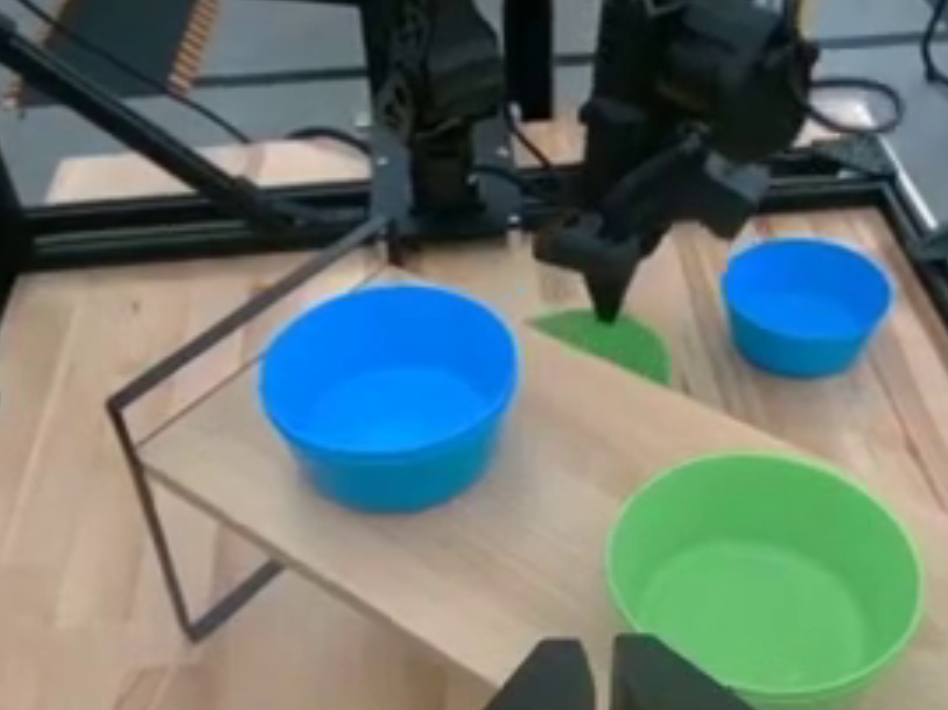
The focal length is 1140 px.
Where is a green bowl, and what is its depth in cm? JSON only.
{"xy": [764, 571], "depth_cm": 47.5}
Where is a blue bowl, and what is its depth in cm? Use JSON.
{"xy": [390, 365], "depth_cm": 58.4}
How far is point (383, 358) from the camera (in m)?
0.583
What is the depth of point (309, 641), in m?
0.663
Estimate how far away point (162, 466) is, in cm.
56.3
